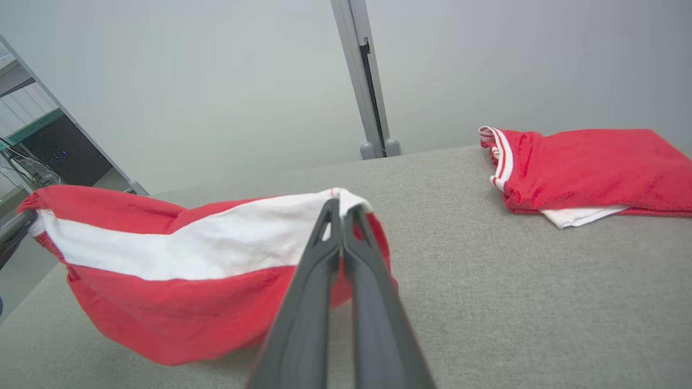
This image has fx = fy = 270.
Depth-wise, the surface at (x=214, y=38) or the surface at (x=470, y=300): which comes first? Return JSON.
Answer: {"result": "surface at (x=470, y=300)"}
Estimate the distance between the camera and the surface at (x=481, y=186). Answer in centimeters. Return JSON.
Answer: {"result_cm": 33.9}
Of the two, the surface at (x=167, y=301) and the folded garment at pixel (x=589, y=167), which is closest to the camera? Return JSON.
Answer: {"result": "surface at (x=167, y=301)"}
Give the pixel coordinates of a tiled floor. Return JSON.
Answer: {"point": null}
